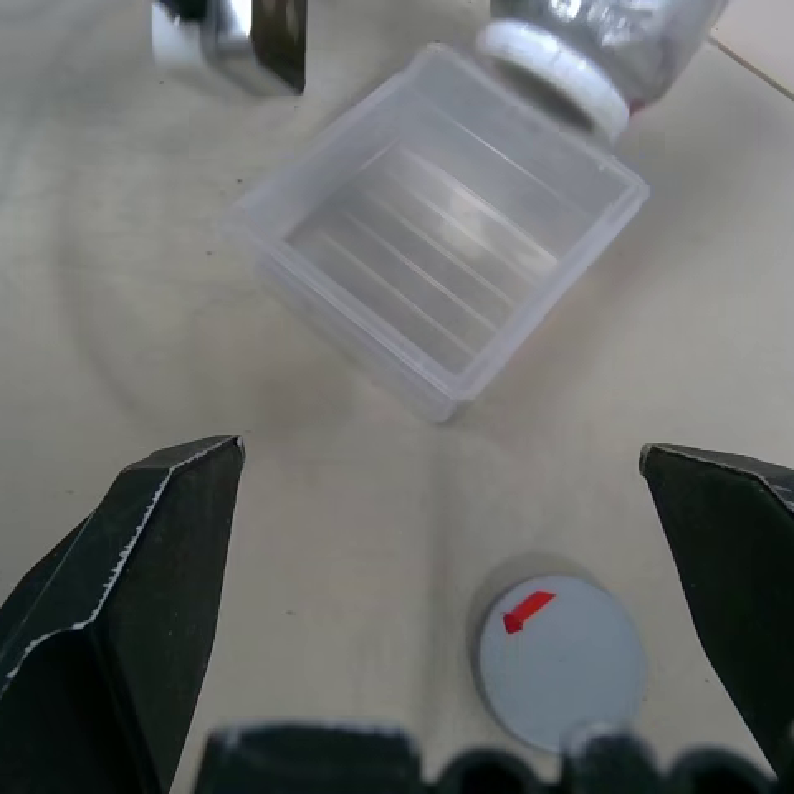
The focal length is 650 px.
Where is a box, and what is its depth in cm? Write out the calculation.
Position in the image: (434, 250)
Edges: (330, 124), (547, 311)
Span in pixels = √((547 − 330)² + (311 − 124)²) = 286 px
True span ≈ 10.8 cm
Distance = focal length × true span ÷ span in pixels = 650 × 10.8 ÷ 286 = 24.5 cm
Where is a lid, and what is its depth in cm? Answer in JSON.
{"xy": [561, 657], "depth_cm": 18.9}
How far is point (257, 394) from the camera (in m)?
0.213
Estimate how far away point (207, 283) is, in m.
0.227
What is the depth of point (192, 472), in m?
0.081
